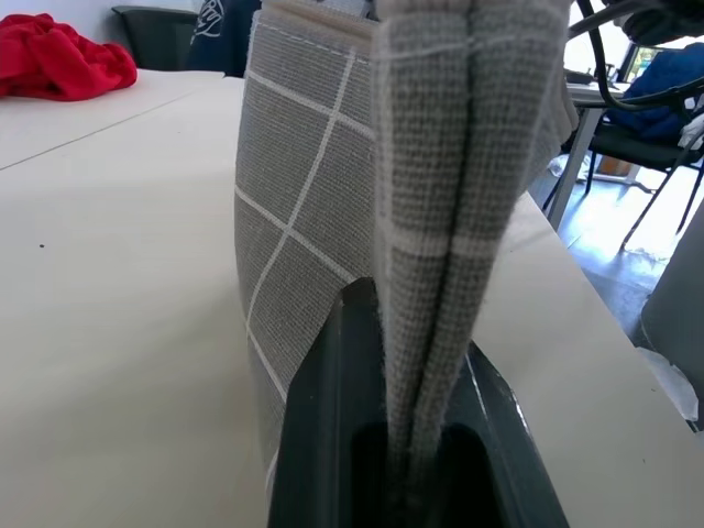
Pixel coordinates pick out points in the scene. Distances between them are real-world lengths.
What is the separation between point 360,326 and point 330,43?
2.94 inches

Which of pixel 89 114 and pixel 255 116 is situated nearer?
pixel 255 116

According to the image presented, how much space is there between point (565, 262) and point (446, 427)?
202 millimetres

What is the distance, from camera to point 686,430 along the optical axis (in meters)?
0.140

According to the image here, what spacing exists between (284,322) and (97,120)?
398 millimetres

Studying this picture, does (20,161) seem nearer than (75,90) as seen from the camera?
Yes

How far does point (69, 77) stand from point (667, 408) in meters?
0.582

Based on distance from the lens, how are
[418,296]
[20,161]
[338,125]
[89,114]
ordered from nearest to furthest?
1. [418,296]
2. [338,125]
3. [20,161]
4. [89,114]

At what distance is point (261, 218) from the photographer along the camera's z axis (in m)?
0.128

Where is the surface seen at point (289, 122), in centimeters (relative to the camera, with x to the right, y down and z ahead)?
(-1.7, -3.9, 11.8)

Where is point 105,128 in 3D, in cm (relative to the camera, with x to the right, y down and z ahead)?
(-22.4, -12.5, 38.8)

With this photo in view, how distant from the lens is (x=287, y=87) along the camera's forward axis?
0.119 m

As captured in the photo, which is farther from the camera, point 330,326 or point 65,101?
point 65,101

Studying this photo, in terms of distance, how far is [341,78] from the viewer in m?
0.103

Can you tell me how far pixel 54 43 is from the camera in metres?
0.460

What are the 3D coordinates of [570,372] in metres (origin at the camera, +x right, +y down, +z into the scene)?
(0.080, 0.039, 0.159)

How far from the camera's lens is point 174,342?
14.3 centimetres

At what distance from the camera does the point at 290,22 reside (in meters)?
0.117

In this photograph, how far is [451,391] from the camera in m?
0.060

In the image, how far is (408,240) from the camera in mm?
58

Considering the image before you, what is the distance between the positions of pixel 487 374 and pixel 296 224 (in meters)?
0.066

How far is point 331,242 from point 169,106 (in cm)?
45.4

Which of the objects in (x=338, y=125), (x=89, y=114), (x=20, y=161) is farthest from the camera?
(x=89, y=114)
